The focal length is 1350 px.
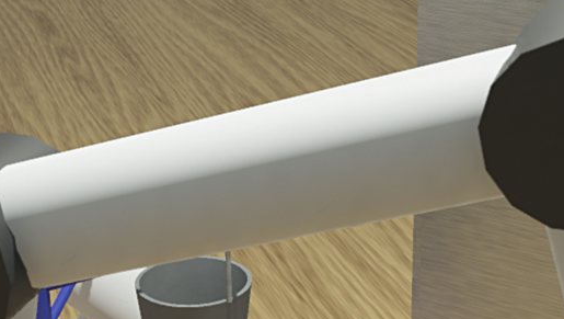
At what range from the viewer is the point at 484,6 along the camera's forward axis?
914 millimetres

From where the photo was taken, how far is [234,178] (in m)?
0.525

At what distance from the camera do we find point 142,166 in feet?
1.785

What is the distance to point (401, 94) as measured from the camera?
505mm

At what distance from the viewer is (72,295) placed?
1086 mm

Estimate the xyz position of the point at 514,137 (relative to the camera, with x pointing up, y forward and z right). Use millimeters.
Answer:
(8, 471, 82)

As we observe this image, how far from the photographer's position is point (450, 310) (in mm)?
1006

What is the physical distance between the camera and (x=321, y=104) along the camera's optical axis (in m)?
0.521

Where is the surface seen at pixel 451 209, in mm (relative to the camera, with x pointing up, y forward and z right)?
(-37, 979, 124)

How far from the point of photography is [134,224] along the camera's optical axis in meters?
0.544

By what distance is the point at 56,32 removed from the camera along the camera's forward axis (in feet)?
8.602
